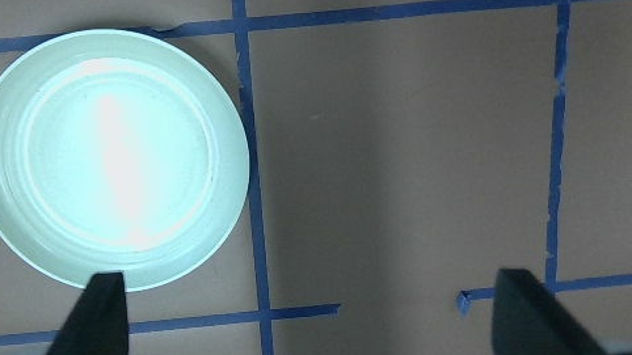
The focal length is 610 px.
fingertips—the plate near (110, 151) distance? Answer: Distance is 32.6 centimeters.
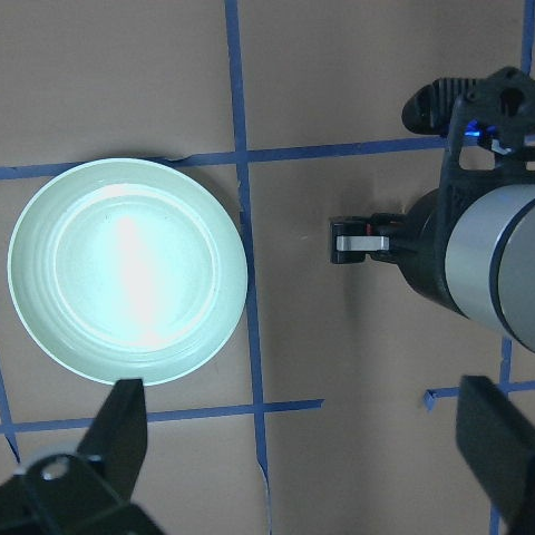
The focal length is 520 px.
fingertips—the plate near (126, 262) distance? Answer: Distance is 31.9 centimeters.
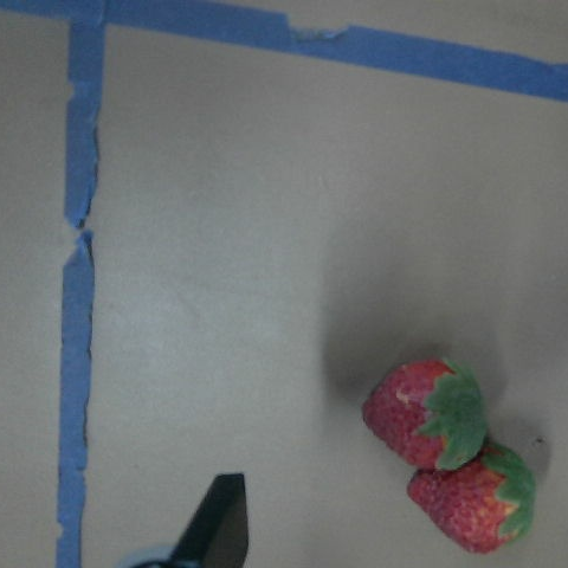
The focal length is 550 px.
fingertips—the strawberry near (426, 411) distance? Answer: Distance is 2.7 centimeters.
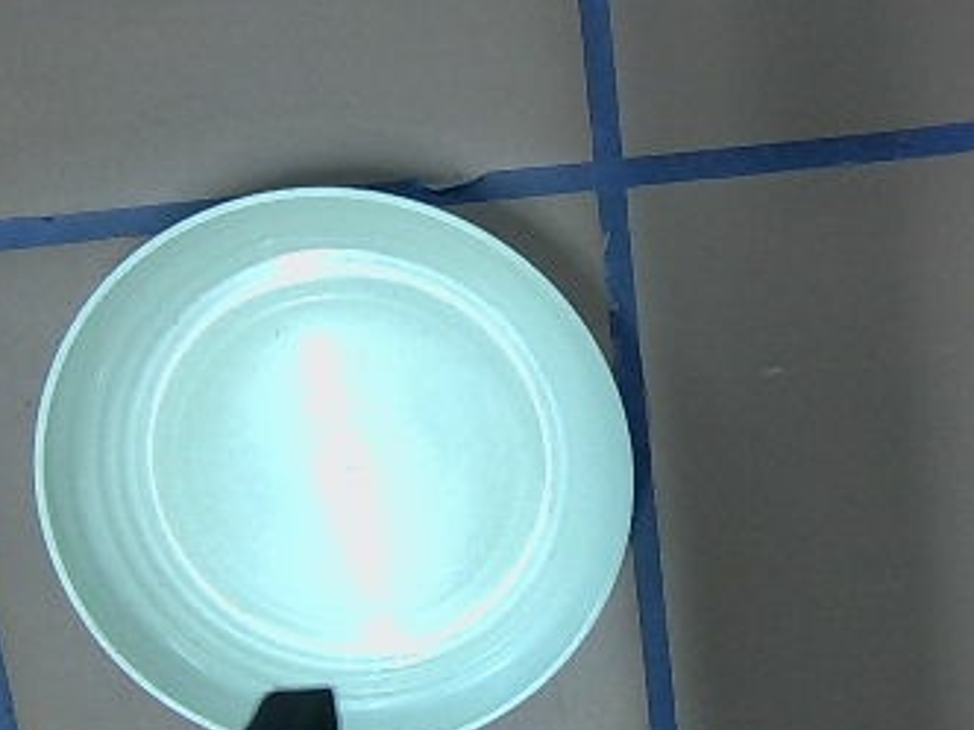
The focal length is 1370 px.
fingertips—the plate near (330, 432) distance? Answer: Distance is 33.5 centimeters.
